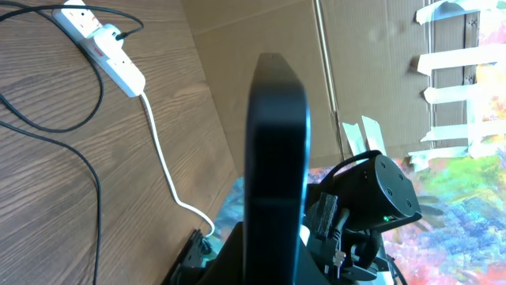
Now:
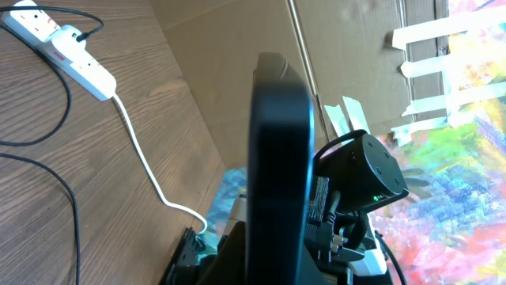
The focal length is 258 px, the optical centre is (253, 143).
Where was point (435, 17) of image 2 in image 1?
[464, 46]
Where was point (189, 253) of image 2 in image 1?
[195, 255]
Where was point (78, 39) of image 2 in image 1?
[117, 38]
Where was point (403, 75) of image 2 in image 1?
[426, 100]
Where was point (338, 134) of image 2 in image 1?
[354, 153]
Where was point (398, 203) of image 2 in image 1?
[408, 230]
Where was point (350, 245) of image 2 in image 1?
[361, 263]
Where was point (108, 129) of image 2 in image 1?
[133, 125]
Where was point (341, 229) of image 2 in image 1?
[353, 246]
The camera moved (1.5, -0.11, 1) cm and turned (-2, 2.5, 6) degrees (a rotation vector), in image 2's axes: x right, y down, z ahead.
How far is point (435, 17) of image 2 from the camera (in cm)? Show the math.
Same point in image 1: (464, 46)
Lens distortion: small
Corrected for the turn = (464, 46) rotated by (2, -2.5, -6) degrees = (437, 18)
Shift in x = 437 − 435 = 2 px, too small to triangulate
Depth by eye ≈ 77.4 cm
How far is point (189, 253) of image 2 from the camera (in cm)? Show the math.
Same point in image 1: (195, 255)
Lens distortion: small
Corrected for the turn = (195, 255) rotated by (2, -2.5, -6) degrees = (196, 251)
Shift in x = 196 − 189 = 7 px, too small to triangulate
Depth by eye ≈ 67.8 cm
